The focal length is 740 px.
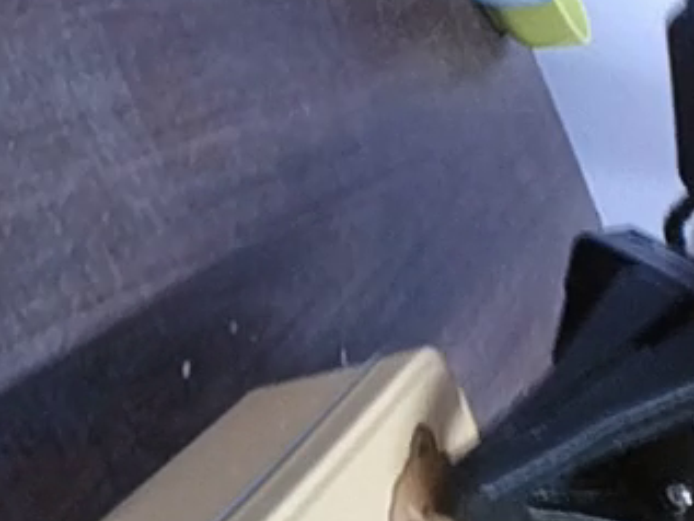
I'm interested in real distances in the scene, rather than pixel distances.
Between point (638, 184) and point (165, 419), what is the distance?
0.48 m

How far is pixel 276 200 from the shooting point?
221mm

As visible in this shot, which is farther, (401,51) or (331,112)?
(401,51)

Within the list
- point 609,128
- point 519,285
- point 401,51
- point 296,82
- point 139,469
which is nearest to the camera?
point 139,469

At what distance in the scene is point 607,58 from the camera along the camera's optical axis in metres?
0.55

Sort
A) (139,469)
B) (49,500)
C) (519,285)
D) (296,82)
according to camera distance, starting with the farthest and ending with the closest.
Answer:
(519,285) → (296,82) → (139,469) → (49,500)

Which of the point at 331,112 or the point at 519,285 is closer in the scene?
the point at 331,112

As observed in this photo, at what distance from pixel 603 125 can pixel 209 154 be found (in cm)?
43.0

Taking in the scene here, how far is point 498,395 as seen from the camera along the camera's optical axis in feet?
1.03

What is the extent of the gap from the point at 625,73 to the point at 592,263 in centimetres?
39.2

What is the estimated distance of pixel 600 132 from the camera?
55.2 cm

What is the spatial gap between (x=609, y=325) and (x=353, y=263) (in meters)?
0.10

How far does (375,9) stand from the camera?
0.33 metres

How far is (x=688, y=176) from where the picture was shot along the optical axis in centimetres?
16.7

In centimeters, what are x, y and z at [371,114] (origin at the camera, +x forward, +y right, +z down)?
(28.9, 1.0, -5.8)

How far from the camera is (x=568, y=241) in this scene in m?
0.47

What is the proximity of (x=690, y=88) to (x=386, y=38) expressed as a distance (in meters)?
0.19

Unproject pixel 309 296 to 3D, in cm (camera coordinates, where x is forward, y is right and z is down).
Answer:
(22.2, -1.1, 1.1)

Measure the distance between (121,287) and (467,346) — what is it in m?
0.17

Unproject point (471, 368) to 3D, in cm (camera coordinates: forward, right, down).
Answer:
(29.9, 5.2, 4.4)

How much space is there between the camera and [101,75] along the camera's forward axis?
17.6 cm

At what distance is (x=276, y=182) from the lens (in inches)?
8.82

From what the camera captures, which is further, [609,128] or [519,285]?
[609,128]
